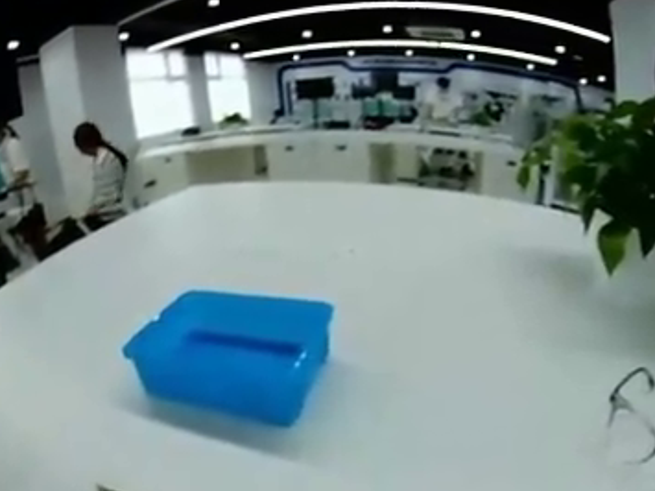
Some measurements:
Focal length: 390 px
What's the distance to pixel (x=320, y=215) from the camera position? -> 84.0 centimetres.
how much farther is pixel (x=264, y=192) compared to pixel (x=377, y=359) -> 70.7 centimetres.
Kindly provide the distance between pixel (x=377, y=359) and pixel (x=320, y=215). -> 50.8 centimetres.
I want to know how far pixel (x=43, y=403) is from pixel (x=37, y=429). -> 4.1 centimetres.
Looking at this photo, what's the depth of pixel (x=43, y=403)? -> 30.2 centimetres.
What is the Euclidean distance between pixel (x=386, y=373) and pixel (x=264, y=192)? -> 80.7 centimetres.
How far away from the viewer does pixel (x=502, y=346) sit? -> 38.6 centimetres.
